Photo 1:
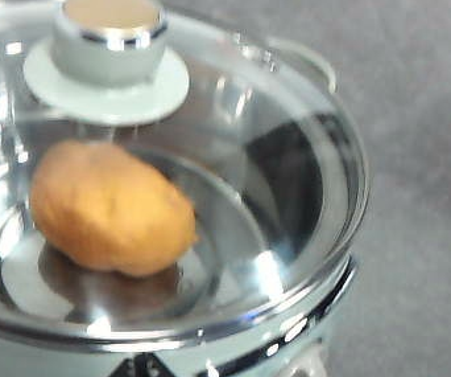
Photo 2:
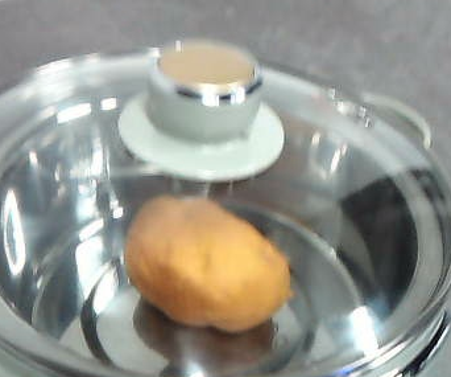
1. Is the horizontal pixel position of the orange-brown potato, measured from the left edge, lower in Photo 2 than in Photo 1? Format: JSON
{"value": "no"}
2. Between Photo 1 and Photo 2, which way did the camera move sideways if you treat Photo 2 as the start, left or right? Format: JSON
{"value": "right"}
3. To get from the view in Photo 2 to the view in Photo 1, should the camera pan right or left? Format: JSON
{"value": "right"}
